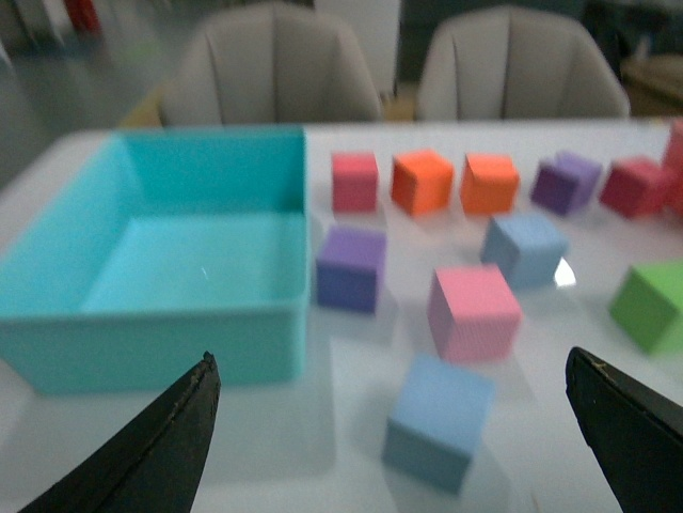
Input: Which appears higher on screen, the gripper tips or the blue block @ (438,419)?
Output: the gripper tips
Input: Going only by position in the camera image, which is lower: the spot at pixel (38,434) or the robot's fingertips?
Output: the spot at pixel (38,434)
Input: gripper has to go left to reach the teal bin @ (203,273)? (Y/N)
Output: Y
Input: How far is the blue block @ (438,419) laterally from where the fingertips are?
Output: 0.053 metres to the right
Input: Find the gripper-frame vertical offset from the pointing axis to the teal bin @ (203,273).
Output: 0.175 metres down
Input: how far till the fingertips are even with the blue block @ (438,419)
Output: around 0.107 metres
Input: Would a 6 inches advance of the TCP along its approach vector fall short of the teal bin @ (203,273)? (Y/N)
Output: Y
